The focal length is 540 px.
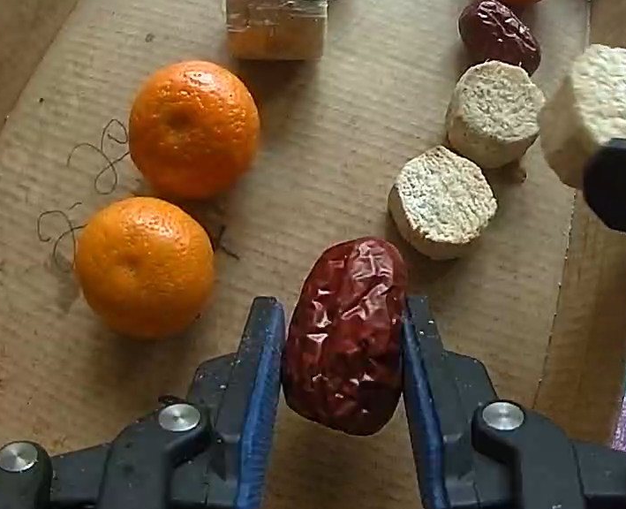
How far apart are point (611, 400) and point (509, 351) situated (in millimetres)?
39

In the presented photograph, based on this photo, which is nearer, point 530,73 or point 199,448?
point 199,448

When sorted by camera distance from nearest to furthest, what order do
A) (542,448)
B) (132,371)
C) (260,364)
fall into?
1. (542,448)
2. (260,364)
3. (132,371)

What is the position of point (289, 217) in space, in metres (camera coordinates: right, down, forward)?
(-0.007, -0.010, 0.156)

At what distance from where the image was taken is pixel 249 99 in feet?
0.453

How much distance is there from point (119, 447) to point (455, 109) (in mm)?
125

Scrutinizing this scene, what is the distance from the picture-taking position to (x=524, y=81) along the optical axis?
14.8cm

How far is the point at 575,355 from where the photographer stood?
14.0 centimetres

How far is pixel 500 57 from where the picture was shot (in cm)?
16.1

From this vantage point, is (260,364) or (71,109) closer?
(260,364)

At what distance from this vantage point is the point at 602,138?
0.094m

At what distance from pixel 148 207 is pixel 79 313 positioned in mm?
45

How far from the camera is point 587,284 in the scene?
14.5cm

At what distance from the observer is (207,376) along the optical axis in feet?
0.321

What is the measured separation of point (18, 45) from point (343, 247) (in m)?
0.130

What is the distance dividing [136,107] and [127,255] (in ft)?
0.130

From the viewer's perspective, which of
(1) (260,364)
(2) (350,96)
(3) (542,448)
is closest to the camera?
(3) (542,448)

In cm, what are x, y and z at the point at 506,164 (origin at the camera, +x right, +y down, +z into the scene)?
(6.3, -2.8, 16.6)

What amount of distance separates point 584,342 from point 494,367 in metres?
0.028

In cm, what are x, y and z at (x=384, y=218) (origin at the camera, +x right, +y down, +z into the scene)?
(2.1, -1.0, 15.8)

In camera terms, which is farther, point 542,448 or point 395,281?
point 395,281

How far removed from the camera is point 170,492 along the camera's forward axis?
7.1cm

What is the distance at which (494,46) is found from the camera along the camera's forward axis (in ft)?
0.523
